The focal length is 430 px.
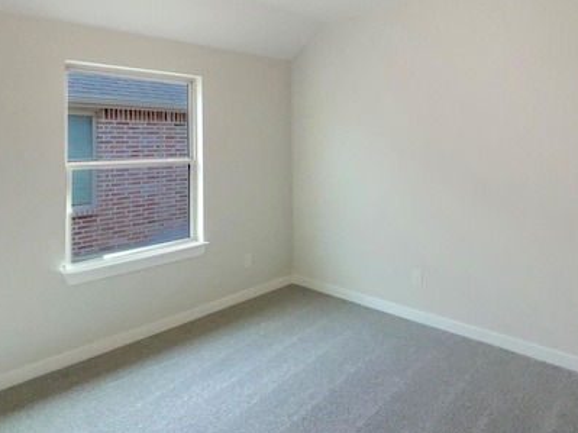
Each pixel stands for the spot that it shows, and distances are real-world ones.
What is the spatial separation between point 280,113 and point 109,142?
1.71 metres

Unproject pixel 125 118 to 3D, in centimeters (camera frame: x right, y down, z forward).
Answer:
(-125, -75, 314)

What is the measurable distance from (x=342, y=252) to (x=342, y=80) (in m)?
1.57

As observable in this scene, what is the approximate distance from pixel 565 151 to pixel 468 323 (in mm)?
1387

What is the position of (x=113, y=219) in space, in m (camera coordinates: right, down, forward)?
(-1.32, 0.01, 3.16)

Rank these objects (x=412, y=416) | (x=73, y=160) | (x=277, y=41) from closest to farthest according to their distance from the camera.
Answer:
(x=412, y=416), (x=73, y=160), (x=277, y=41)

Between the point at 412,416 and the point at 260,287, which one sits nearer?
the point at 412,416

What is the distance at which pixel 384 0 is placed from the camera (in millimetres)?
3288

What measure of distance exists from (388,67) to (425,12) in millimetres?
475

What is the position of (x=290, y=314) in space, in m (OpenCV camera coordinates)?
(0.00, 0.82, 3.69)

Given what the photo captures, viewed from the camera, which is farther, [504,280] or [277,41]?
[277,41]

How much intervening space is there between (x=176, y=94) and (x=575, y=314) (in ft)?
10.6

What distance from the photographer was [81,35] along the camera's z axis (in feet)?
8.88

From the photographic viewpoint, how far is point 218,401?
2.48 metres

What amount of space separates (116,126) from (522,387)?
3153mm

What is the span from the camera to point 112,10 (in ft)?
8.81

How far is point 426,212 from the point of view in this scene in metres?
3.42

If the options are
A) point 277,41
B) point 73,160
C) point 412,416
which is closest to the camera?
point 412,416

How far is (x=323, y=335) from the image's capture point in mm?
3326

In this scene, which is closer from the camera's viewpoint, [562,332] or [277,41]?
[562,332]

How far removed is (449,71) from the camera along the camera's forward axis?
314cm

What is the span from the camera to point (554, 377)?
9.11 feet

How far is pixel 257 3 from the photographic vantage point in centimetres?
315
